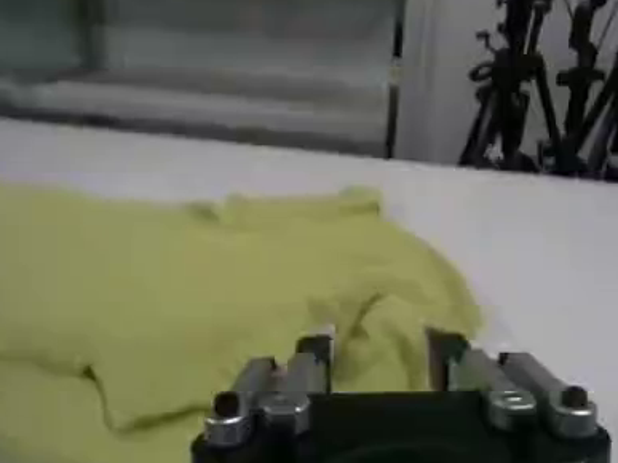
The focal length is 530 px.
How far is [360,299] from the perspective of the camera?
36.4 centimetres

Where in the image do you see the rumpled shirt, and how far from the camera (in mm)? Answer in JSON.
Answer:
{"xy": [123, 299], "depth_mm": 376}

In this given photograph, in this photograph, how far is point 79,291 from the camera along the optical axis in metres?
0.386

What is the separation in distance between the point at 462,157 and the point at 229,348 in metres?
1.205

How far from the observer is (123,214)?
50.3 cm

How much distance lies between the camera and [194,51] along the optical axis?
1.564m

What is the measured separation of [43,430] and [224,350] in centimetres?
9.9

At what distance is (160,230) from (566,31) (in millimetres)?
1364

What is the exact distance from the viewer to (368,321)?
0.337 meters

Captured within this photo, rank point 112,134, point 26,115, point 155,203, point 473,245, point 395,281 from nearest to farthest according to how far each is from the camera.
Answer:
point 395,281 < point 473,245 < point 155,203 < point 112,134 < point 26,115

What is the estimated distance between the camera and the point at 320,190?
22.19 inches

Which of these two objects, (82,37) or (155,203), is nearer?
(155,203)

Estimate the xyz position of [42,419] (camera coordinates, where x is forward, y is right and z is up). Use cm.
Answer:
(28.2, -13.4, -9.5)

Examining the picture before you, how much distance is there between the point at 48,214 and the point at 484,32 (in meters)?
1.026

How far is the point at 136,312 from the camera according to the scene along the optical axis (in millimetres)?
361

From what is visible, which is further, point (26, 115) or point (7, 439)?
point (26, 115)

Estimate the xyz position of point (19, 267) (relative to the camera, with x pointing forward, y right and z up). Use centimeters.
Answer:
(41.8, -21.3, -2.7)

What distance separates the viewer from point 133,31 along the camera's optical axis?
1.586m
